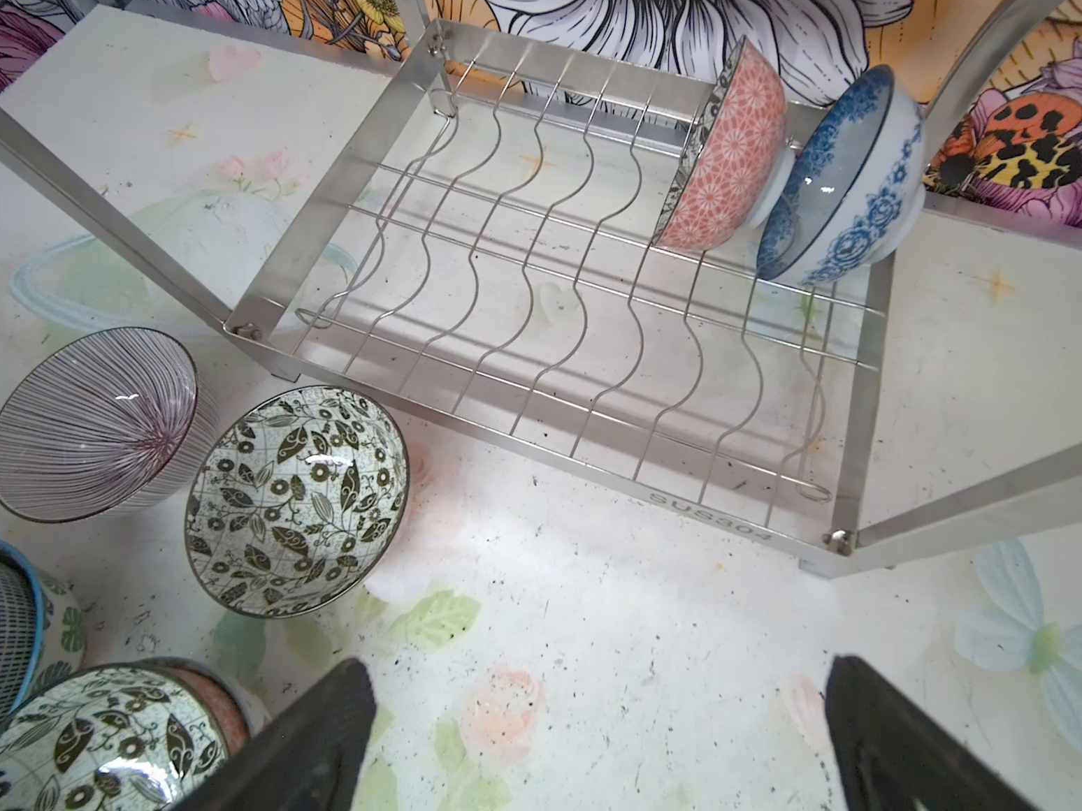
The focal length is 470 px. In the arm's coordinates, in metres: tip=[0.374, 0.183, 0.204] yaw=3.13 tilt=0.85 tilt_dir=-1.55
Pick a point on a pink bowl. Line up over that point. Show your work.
Pink bowl: pixel (735, 142)
Spot straight below the gripper: (605, 641)
Offset right in the picture ≈ 0.072 m
Offset up in the picture ≈ 0.228 m
Picture right, in the arm's axes = (cos(yaw), sin(yaw)) = (cos(3.13), sin(3.13)) = (-1.000, 0.012)
Picture up, in the arm's axes = (-sin(yaw), cos(yaw)) = (-0.012, -1.000)
Move = offset right · picture right + offset up · picture up = 0.072 · (-1.000, 0.012) + 0.228 · (-0.012, -1.000) = (-0.075, -0.227) m
Goal = tip + move = (0.374, 0.183) + (-0.075, -0.227) = (0.299, -0.044) m
Length of the move = √((-0.075)² + (-0.227)²) = 0.239 m
Lined up before moving (within 0.02 m)? 0.239 ≥ 0.02, so no
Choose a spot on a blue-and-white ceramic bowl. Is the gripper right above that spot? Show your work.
Blue-and-white ceramic bowl: pixel (852, 198)
Spot straight below the gripper: (605, 641)
Offset right in the picture ≈ 0.127 m
Offset up in the picture ≈ 0.193 m
Picture right, in the arm's axes = (cos(yaw), sin(yaw)) = (cos(3.13), sin(3.13)) = (-1.000, 0.012)
Picture up, in the arm's axes = (-sin(yaw), cos(yaw)) = (-0.012, -1.000)
Move = offset right · picture right + offset up · picture up = 0.127 · (-1.000, 0.012) + 0.193 · (-0.012, -1.000) = (-0.129, -0.191) m
Goal = tip + move = (0.374, 0.183) + (-0.129, -0.191) = (0.245, -0.008) m
Length of the move = √((-0.129)² + (-0.191)²) = 0.230 m
Lined up (within 0.02 m)? 0.230 ≥ 0.02, so no
